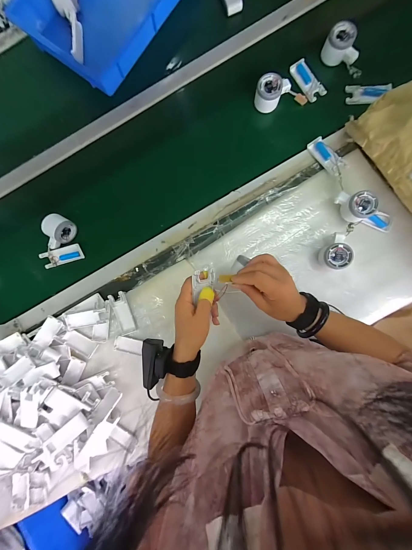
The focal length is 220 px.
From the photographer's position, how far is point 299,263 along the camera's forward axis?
0.542 metres

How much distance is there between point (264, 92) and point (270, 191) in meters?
0.222

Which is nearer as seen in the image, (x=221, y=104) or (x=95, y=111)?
(x=95, y=111)

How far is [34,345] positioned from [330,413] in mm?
631

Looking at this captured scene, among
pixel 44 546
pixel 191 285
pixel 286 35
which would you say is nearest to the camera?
pixel 191 285

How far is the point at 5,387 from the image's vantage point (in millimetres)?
511

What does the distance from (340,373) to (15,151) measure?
2.948ft

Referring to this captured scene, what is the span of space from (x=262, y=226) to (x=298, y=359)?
0.333 meters

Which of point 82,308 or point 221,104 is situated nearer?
point 82,308

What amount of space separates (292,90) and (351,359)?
1.996 ft

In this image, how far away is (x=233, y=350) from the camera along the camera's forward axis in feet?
1.760

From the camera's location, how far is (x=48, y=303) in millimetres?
567

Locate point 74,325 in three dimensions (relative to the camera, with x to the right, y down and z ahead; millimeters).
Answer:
(-329, 126, 550)

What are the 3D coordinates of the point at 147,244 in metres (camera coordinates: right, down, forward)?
(-0.149, -0.078, 0.563)

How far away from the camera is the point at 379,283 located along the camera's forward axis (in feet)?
1.657

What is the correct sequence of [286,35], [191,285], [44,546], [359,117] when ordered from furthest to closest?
[44,546]
[286,35]
[359,117]
[191,285]

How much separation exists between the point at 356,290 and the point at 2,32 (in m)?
1.136

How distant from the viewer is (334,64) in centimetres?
54.2

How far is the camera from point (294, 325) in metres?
0.370

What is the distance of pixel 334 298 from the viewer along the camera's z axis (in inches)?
21.02

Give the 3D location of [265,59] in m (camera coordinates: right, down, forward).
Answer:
(0.154, -0.557, 0.578)

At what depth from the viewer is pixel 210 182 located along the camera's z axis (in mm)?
793

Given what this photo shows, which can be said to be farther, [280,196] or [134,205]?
[134,205]
